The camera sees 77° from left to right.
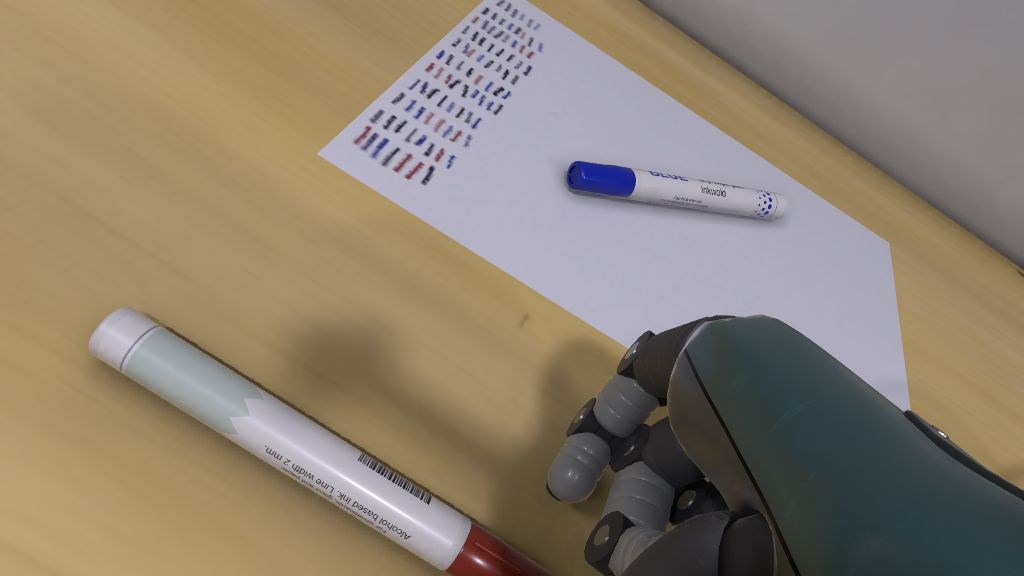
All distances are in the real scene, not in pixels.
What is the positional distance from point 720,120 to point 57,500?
392 millimetres

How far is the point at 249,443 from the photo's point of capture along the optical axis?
0.169 meters

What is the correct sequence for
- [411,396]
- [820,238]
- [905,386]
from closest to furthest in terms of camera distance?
[411,396]
[905,386]
[820,238]

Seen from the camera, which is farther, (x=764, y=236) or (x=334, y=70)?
(x=764, y=236)

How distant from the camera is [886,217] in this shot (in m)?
0.443

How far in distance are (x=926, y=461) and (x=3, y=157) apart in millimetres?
243

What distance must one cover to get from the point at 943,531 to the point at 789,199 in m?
0.358

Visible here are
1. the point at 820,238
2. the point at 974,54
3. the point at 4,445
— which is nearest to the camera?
the point at 4,445

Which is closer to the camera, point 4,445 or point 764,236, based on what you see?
point 4,445

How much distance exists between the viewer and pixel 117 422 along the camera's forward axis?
0.550 feet

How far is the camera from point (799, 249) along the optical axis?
36.7 cm

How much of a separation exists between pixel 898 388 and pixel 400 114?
280 mm

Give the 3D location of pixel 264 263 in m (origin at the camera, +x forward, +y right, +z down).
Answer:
(0.213, -0.081, -0.008)

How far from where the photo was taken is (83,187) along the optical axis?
0.201 m

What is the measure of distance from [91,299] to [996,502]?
0.206 metres

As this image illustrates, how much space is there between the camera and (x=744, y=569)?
88 mm

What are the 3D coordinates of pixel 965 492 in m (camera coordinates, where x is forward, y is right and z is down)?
(0.077, 0.054, 0.024)

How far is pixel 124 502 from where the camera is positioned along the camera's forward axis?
158 millimetres

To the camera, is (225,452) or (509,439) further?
(509,439)

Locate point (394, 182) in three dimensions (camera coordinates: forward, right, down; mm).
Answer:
(260, -47, -42)

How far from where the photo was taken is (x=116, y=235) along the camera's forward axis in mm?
197

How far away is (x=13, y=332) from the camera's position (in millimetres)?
169

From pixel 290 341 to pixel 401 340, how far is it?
3.6 centimetres
